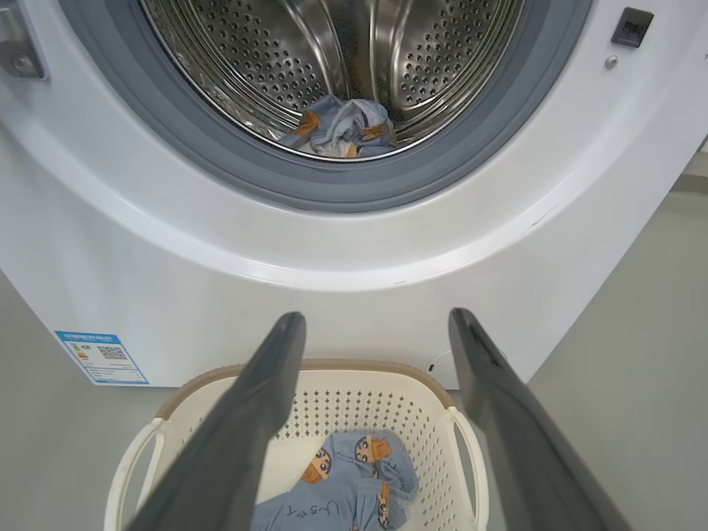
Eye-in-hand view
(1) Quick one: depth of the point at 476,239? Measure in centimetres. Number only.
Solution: 34.0
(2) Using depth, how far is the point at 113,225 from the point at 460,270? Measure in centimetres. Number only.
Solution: 32.0
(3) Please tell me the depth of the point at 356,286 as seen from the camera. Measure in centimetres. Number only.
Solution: 38.5
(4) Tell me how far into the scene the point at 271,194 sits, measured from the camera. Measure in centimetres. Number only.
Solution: 32.8
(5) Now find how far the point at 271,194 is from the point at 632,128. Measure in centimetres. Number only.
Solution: 29.9
